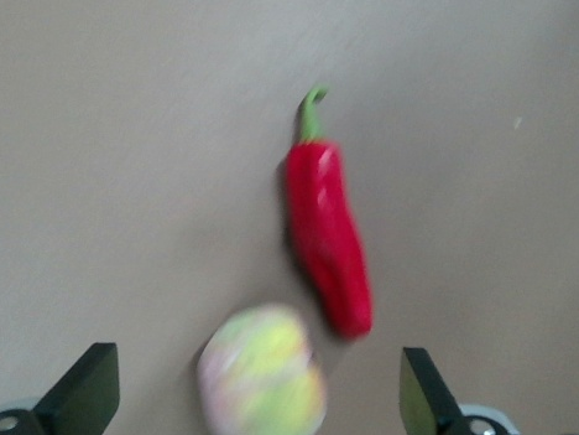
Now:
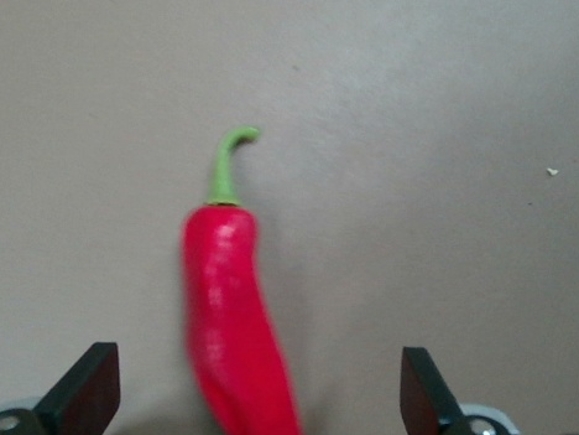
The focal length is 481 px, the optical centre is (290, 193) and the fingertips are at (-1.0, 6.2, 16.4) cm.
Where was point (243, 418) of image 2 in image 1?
[338, 280]
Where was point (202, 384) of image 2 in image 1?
[306, 261]
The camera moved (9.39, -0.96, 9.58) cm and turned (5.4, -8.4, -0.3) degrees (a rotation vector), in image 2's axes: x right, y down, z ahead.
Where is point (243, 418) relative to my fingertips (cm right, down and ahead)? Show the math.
Same point in image 1: (338, 280)
Lens distortion: small
Without the rotation = (338, 280) rotated by (-5.4, 8.4, 0.3) degrees = (412, 331)
Disparity in x = 412 - 243 = 169 px
Pixels from centre = 412 - 290 = 122 px
Depth = (focal length · move right - pixels from centre · move ahead) / disparity = (481 · 9.39 - 122 · 9.58) / 169 = (4516.59 - 1168.76) / 169 = 3347.83 / 169 = 19.8 cm
Right of the camera = (x - centre x) · depth / focal length = (243 - 290) · 19.8 / 481 = -1.9 cm
Down from the camera = (y - centre y) · depth / focal length = (418 - 193) · 19.8 / 481 = 9.3 cm
Offset = (right, down, depth) - fingertips = (-1.9, 9.3, 19.8) - (-1.0, 6.2, 16.4) = (-0.9, 3.1, 3.4) cm
Is that point where the fingertips would close? no
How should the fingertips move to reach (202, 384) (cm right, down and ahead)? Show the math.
Same point in image 1: (306, 261)
Lens distortion: small
Without the rotation = (306, 261) rotated by (-5.4, 8.4, 0.3) degrees = (378, 310)
Disparity in x = 378 - 202 = 176 px
Pixels from centre = 378 - 290 = 88 px
Depth = (focal length · move right - pixels from centre · move ahead) / disparity = (481 · 9.39 - 88 · 9.58) / 176 = (4516.59 - 843.04) / 176 = 3673.55 / 176 = 20.9 cm
Right of the camera = (x - centre x) · depth / focal length = (202 - 290) · 20.9 / 481 = -3.8 cm
Down from the camera = (y - centre y) · depth / focal length = (384 - 193) · 20.9 / 481 = 8.3 cm
Offset = (right, down, depth) - fingertips = (-3.8, 8.3, 20.9) - (-1.0, 6.2, 16.4) = (-2.8, 2.1, 4.5) cm
Is that point where the fingertips would close? no
